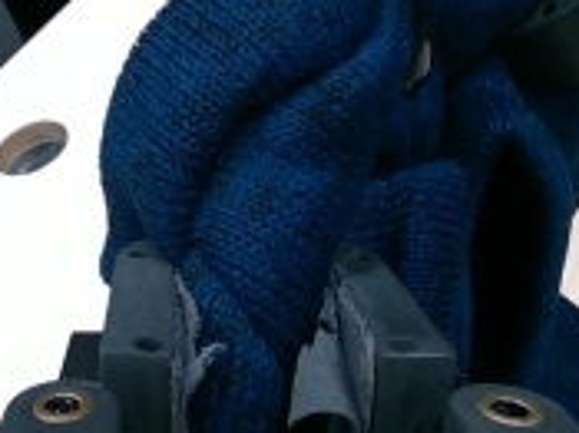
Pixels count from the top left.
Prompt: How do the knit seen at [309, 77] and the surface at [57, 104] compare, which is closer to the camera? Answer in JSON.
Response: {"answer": "knit seen at [309, 77]"}

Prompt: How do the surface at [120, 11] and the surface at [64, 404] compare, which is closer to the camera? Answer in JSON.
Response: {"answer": "surface at [64, 404]"}

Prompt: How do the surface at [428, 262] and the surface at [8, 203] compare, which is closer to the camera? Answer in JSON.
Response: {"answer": "surface at [428, 262]"}

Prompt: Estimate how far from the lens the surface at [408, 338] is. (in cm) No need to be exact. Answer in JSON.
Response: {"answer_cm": 8}

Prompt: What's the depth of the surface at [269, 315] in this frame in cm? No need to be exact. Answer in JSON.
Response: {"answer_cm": 9}

